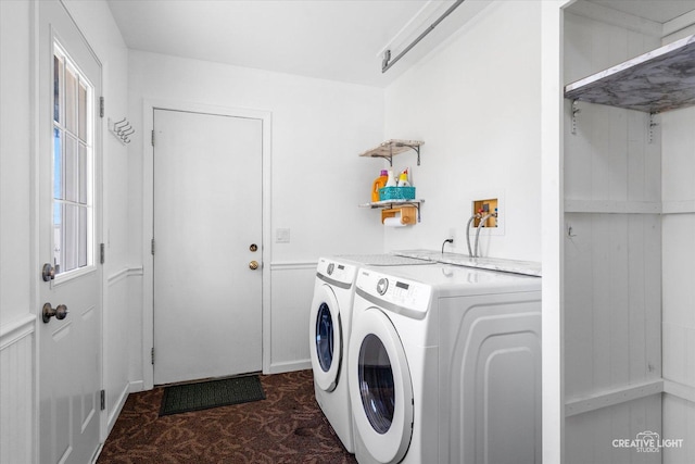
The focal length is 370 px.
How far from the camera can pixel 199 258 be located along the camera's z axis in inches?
113

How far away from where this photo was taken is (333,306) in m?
2.00

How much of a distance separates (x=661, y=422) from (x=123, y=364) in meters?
2.92

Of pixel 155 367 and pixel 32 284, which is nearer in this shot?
pixel 32 284

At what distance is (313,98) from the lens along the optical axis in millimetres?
3197

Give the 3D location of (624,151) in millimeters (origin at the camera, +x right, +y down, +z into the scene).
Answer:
(964, -279, 1274)

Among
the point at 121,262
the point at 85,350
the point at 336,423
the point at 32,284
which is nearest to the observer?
the point at 32,284

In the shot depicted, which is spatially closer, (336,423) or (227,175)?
(336,423)

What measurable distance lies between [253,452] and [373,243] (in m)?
1.93

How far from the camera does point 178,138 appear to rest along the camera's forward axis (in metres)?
2.82

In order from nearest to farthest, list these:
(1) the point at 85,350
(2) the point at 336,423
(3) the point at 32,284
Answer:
(3) the point at 32,284 → (1) the point at 85,350 → (2) the point at 336,423

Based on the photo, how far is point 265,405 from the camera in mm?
2482

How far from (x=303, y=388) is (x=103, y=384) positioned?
1305 mm

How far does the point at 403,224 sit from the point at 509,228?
0.98 m

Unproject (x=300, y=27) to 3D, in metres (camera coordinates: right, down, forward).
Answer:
(-0.31, -1.33, 2.39)

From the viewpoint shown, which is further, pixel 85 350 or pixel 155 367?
pixel 155 367

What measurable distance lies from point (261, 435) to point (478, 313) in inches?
60.7

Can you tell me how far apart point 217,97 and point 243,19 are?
79cm

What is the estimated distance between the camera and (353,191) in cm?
332

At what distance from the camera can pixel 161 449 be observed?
1996mm

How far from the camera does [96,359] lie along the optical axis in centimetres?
187

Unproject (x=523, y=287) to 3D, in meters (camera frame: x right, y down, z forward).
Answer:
(0.68, 0.21, 1.41)

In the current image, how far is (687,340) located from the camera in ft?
4.11
